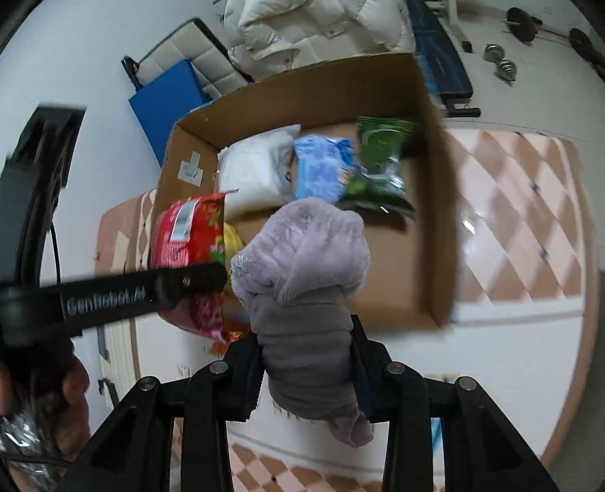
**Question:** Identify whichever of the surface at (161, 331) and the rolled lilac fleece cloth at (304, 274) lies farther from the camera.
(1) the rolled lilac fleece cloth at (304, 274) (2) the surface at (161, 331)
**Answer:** 2

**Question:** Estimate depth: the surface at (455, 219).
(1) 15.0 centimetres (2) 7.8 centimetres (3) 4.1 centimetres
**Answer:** 1

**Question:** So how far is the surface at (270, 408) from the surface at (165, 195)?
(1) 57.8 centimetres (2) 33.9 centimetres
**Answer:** 2

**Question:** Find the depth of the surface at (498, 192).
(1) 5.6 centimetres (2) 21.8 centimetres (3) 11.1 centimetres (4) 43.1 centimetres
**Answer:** 2

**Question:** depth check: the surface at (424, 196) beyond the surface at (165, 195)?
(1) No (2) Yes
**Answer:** 1

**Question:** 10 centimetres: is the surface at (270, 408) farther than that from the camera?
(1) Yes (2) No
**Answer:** 1

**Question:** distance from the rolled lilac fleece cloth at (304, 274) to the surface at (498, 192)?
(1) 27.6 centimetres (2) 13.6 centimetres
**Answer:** 1

